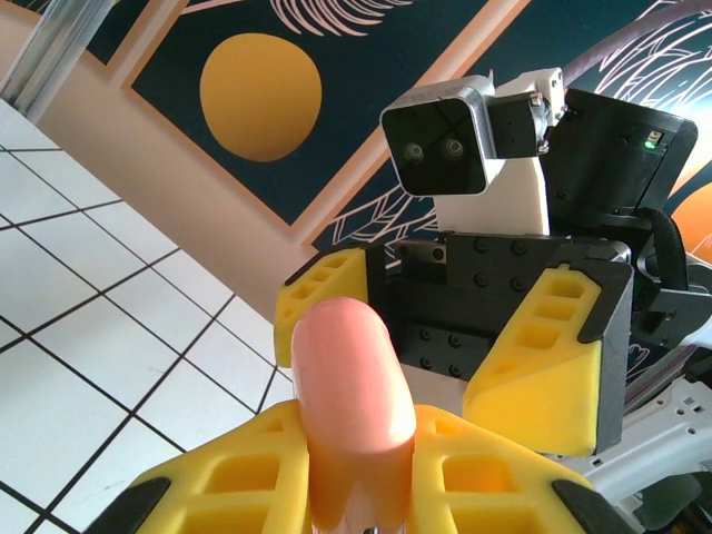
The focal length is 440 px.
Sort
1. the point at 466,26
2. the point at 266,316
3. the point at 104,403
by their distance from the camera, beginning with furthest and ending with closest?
1. the point at 266,316
2. the point at 466,26
3. the point at 104,403

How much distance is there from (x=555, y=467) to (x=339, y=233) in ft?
2.067

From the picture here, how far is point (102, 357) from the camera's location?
376mm

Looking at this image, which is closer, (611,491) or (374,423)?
(374,423)

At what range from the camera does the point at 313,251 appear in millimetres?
698

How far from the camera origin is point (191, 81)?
0.635 metres

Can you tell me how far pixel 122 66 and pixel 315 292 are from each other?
628 mm

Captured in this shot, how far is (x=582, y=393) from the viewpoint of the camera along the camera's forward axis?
0.373ft

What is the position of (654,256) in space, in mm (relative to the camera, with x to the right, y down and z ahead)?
(169, -7, 245)

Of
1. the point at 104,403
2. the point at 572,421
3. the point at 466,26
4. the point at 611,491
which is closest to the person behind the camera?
the point at 572,421

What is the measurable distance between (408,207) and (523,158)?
0.505m

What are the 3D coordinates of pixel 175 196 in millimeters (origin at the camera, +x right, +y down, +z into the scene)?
(-275, -113, 675)

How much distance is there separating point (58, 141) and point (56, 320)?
41.6cm

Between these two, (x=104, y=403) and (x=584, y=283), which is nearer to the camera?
(x=584, y=283)

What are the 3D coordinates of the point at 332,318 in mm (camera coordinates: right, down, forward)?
(-4, 10, 89)

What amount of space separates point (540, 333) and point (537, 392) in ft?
0.065

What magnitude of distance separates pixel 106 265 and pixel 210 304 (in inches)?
5.36

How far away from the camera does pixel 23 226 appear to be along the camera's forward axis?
0.425 meters

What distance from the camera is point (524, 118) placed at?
0.525 feet

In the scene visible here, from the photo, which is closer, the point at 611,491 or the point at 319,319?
the point at 319,319

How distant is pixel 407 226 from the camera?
681mm

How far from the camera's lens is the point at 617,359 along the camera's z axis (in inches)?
5.03

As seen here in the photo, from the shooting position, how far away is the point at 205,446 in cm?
7.3
